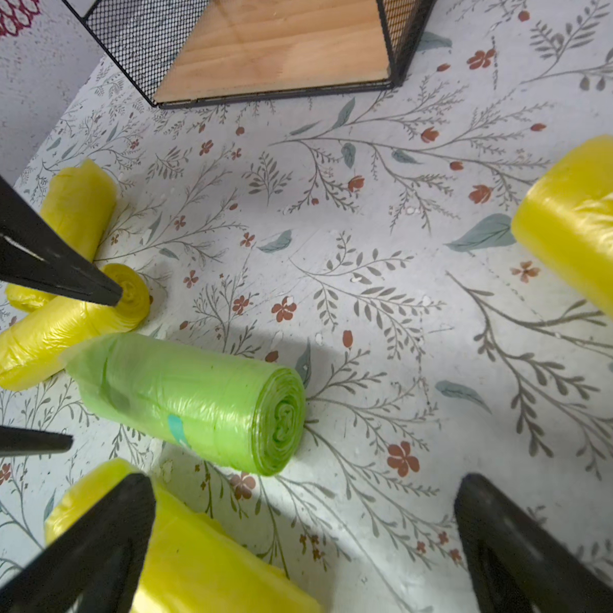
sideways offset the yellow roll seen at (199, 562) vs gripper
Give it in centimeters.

4.4 centimeters to the left

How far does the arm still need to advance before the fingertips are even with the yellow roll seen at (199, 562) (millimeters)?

Approximately 19 millimeters

